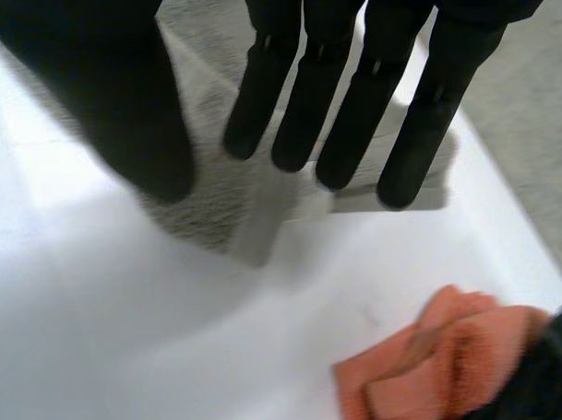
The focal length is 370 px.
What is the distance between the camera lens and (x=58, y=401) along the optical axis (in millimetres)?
130

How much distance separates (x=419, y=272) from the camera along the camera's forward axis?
28.6 centimetres

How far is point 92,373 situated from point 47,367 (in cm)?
1.6

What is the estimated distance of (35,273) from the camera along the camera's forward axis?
140 mm

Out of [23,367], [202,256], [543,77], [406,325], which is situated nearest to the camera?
[23,367]

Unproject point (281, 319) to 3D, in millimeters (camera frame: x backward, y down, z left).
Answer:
(-196, 59, 0)

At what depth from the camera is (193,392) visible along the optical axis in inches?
6.16

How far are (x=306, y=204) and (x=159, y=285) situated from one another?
111 millimetres

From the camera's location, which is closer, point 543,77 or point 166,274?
point 166,274

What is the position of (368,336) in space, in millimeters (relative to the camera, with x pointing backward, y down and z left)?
(-227, 79, -54)

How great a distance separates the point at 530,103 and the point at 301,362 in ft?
1.518

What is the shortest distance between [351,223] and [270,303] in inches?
3.70

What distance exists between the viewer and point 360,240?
0.259 m

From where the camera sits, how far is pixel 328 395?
193mm

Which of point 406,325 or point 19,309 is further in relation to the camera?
point 406,325

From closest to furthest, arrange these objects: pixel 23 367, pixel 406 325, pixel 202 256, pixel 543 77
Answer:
1. pixel 23 367
2. pixel 202 256
3. pixel 406 325
4. pixel 543 77

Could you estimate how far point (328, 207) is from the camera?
0.252 meters

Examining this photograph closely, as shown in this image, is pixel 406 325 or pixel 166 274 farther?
pixel 406 325

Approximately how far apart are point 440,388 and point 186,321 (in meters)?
0.130

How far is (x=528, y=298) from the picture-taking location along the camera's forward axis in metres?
0.389

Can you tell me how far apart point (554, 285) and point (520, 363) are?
355 mm

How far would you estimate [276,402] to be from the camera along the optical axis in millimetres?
176

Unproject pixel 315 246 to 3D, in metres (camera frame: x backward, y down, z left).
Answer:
(-0.231, 0.023, -0.022)
